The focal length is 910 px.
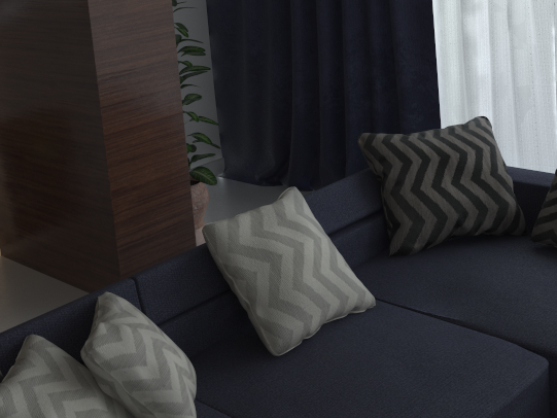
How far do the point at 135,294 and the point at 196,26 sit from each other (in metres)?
2.97

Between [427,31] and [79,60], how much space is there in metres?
1.77

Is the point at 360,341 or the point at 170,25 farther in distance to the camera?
the point at 170,25

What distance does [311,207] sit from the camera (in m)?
3.46

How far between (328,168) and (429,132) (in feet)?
4.88

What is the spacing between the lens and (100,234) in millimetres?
4043

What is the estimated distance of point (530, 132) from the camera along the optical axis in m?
4.39

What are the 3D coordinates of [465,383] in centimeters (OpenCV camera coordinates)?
(53, 49, 275)

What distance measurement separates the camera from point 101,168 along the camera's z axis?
153 inches

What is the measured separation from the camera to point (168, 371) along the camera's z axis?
2505mm

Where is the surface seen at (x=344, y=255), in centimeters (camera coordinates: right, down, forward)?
(24, 17, 352)

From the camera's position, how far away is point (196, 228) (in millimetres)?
4924

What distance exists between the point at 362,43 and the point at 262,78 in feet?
2.62

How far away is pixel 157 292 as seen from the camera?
289cm

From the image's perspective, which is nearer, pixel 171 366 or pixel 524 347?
pixel 171 366

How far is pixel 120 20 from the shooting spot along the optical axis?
12.3ft

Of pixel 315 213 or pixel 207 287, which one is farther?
pixel 315 213

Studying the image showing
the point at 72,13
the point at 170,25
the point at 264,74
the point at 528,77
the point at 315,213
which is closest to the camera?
the point at 315,213

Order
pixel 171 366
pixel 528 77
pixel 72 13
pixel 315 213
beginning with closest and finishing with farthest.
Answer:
pixel 171 366, pixel 315 213, pixel 72 13, pixel 528 77

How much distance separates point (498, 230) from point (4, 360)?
6.61ft

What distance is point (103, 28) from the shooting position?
371 cm

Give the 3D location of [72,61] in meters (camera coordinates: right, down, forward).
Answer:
(-0.88, -0.63, 3.81)

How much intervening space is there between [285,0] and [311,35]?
258mm
